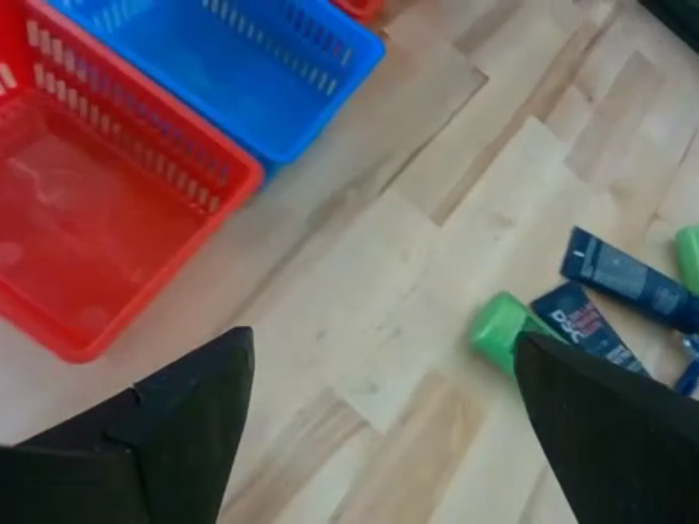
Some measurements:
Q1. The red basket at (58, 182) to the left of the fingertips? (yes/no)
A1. yes

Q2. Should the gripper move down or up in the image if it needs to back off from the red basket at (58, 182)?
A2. down

